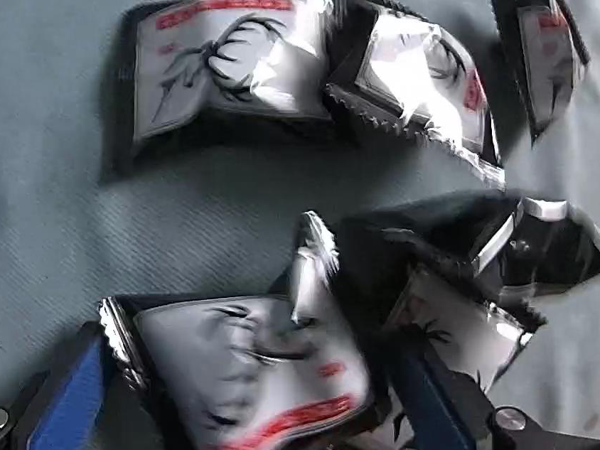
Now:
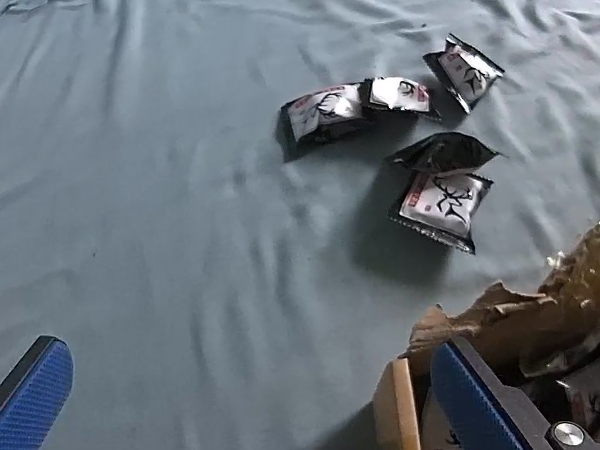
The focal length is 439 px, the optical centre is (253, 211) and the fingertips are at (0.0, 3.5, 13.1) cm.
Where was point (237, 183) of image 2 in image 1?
out of view
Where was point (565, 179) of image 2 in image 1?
out of view
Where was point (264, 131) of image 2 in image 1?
[69, 78]
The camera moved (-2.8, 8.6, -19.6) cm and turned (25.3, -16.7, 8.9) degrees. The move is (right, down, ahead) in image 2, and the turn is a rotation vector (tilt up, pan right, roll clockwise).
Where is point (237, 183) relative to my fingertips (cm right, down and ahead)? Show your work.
Same point in image 1: out of view, so can't triangulate
Depth by eye ≈ 31.4 cm
Right of the camera = (x - centre x) * depth / focal length = (237 - 253) * 31.4 / 439 = -1.1 cm
Down from the camera = (y - centre y) * depth / focal length = (183 - 211) * 31.4 / 439 = -2.0 cm
Offset = (right, down, depth) - fingertips = (-1.1, -2.0, 31.4) - (0.0, 3.5, 13.1) = (-1.1, -5.5, 18.3) cm
Would the fingertips close on that exact spot? no
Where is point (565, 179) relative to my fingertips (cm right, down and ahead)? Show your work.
Same point in image 1: out of view, so can't triangulate
Depth by eye ≈ 25.7 cm
Right of the camera ≈ 22.4 cm
Down from the camera ≈ -2.3 cm
Offset = (right, down, depth) - fingertips = (22.4, -2.3, 25.7) - (0.0, 3.5, 13.1) = (22.4, -5.8, 12.6) cm
Would the fingertips close on that exact spot? no
